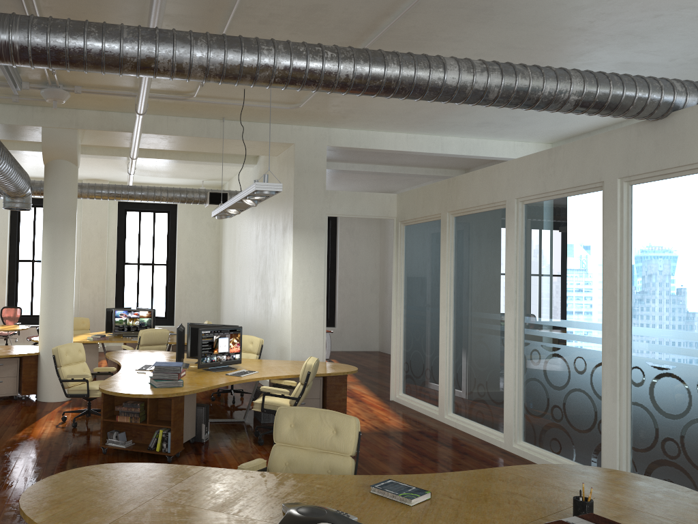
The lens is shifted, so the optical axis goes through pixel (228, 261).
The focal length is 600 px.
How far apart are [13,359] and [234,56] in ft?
21.9

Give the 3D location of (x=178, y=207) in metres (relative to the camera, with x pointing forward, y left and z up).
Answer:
(16.32, 1.33, 1.48)

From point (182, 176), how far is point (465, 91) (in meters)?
10.6

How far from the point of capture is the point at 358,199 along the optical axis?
991cm

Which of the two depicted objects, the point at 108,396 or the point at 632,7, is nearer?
the point at 632,7

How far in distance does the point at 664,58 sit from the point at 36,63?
21.6 ft

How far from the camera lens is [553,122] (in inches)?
363

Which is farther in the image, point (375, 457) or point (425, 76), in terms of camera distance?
point (375, 457)

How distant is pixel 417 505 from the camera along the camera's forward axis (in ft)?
10.6

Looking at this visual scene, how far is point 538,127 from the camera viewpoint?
31.4ft

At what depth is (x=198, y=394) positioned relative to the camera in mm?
10141

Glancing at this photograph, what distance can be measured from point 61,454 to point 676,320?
5961mm

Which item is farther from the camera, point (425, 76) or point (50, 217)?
point (50, 217)

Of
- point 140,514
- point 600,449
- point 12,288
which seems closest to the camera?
point 140,514

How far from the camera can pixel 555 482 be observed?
3643mm

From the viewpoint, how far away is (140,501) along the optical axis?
10.4 ft

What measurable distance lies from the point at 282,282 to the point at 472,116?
3.90 m

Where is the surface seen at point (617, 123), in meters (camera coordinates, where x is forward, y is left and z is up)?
(9.19, -5.92, 2.11)

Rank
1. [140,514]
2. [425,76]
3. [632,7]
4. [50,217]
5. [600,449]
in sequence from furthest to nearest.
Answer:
[50,217], [600,449], [632,7], [425,76], [140,514]

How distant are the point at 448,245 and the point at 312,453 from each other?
17.1 ft

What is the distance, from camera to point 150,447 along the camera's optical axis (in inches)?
251

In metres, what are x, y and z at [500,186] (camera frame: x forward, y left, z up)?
(7.33, -3.30, 0.91)

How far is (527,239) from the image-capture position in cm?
695
